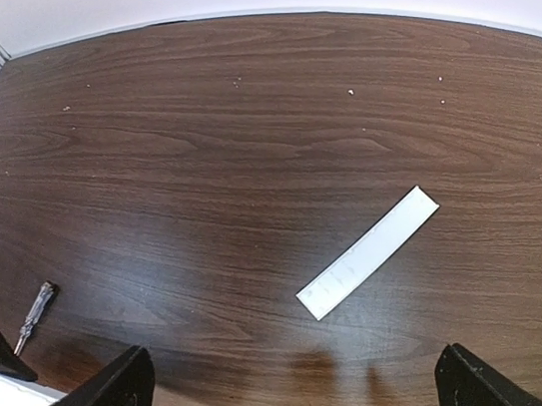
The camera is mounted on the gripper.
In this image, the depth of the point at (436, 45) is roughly 15 inches.
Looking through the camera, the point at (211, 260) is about 12 inches away.
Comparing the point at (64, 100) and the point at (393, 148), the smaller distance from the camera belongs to the point at (393, 148).
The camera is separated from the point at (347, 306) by 11 inches.
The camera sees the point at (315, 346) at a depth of 10 inches.
